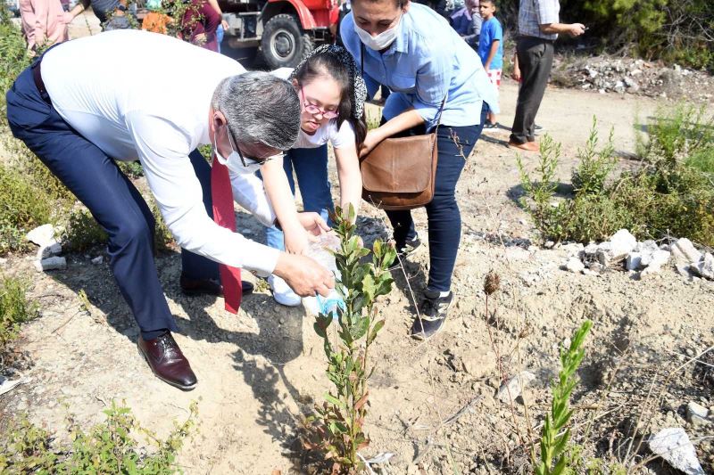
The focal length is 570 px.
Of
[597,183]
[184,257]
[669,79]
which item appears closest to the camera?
[184,257]

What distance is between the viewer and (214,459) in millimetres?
2379

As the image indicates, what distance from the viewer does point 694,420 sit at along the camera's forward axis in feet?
7.22

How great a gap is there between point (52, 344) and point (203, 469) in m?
1.03

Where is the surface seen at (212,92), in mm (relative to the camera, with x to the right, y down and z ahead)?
(-506, -511, 1988)

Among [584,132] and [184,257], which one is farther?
[584,132]

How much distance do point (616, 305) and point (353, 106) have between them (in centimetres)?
168

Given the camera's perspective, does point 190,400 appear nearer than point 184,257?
Yes

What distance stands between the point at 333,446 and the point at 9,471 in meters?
1.15

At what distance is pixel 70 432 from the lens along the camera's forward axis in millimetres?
2271

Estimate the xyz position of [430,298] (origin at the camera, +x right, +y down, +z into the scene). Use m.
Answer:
(0.39, 0.32, 3.00)

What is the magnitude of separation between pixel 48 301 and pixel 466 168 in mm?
3555

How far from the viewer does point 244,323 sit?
309 centimetres

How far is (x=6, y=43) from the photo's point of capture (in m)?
5.47

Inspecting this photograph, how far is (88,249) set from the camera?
3.55 meters

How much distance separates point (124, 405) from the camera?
7.53 ft

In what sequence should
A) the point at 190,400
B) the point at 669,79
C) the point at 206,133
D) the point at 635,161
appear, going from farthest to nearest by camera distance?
the point at 669,79
the point at 635,161
the point at 190,400
the point at 206,133

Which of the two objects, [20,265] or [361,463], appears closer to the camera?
[361,463]

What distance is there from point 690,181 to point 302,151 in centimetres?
272

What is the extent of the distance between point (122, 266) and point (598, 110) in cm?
757

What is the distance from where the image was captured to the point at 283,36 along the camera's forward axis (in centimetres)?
802

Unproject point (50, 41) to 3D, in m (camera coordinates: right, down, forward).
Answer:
(-3.10, -1.99, 5.72)

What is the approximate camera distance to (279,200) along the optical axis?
2434 mm
